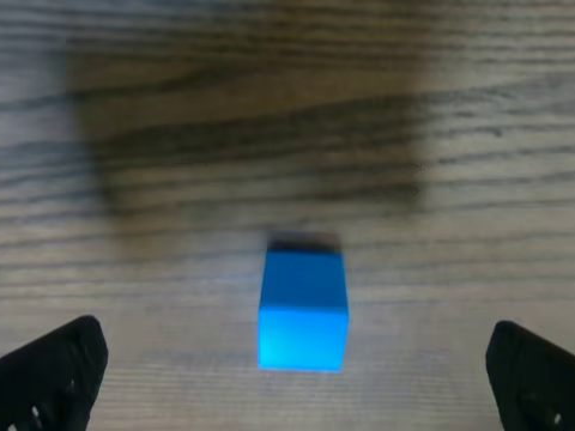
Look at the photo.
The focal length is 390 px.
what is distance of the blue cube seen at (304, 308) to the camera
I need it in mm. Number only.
110
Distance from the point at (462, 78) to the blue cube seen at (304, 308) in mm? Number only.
74
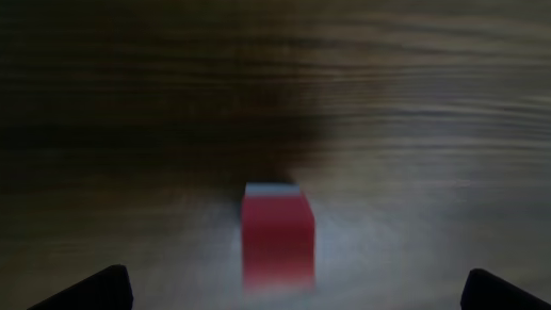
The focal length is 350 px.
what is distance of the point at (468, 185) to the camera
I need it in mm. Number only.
177
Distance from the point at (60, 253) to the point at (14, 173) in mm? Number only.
42
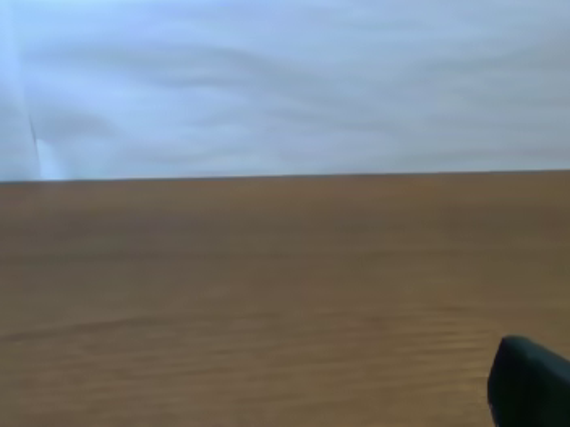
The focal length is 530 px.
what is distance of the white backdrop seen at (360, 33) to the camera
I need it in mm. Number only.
615
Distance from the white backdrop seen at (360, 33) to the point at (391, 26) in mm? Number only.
35
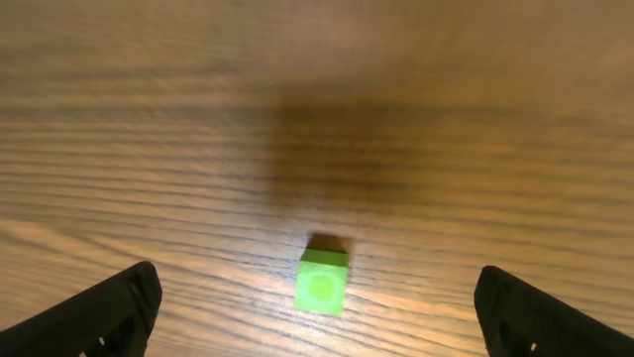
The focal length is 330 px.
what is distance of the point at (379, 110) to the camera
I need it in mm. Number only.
191
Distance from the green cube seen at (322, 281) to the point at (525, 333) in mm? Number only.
109
